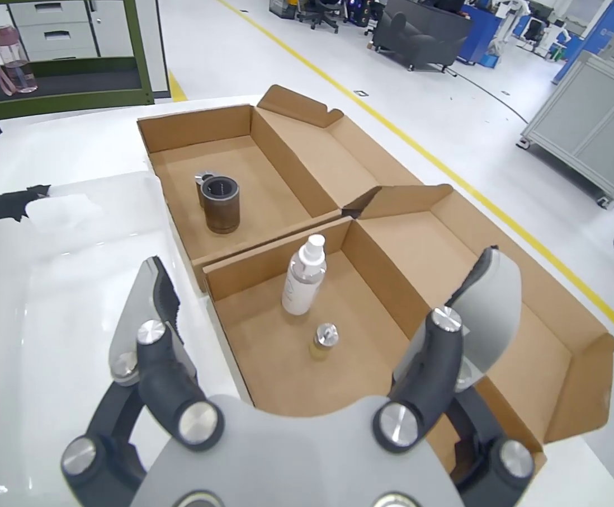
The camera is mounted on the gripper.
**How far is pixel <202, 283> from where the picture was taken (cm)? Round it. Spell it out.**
thirty-three centimetres

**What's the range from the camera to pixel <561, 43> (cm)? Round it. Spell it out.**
four hundred fifty-one centimetres

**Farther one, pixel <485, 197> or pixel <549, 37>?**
pixel <549, 37>

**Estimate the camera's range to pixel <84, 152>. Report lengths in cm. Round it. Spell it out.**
forty-seven centimetres

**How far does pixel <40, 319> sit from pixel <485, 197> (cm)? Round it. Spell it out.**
two hundred three centimetres

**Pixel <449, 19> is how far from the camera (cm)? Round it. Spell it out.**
two hundred fifty-four centimetres

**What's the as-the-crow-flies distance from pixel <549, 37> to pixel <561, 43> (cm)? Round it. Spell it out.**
thirty-one centimetres

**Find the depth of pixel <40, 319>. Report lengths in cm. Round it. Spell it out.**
thirty centimetres

